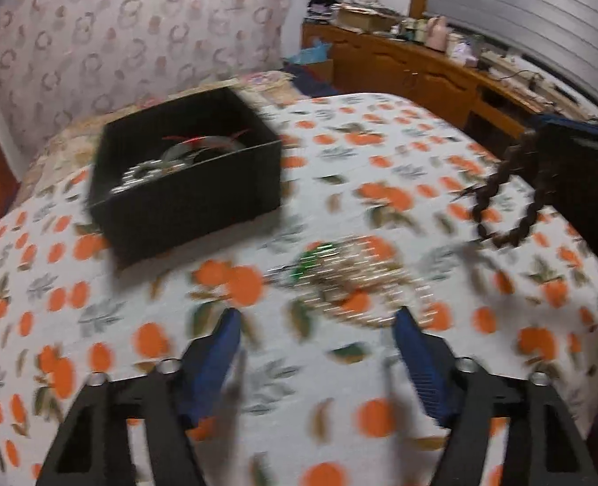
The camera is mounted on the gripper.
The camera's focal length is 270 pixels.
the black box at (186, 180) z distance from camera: 14 cm
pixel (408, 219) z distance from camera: 20 cm
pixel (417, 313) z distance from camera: 15 cm
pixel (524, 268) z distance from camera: 17 cm
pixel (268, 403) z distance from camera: 12 cm
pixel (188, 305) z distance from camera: 15 cm
